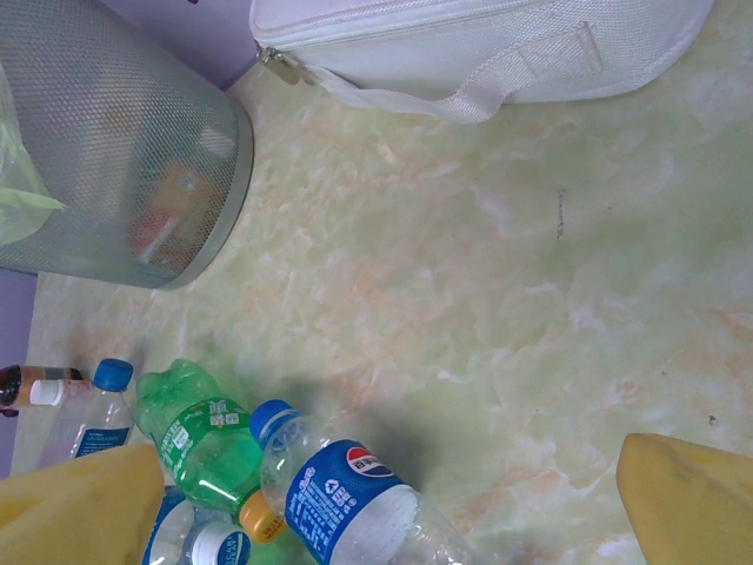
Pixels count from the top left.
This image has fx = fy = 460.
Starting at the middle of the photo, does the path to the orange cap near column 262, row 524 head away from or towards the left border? Towards.
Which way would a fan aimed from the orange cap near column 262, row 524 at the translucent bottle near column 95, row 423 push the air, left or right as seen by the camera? Left.
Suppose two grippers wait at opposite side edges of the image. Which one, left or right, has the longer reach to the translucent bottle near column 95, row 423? Right.
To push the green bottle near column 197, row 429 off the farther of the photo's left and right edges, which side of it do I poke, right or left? Left.
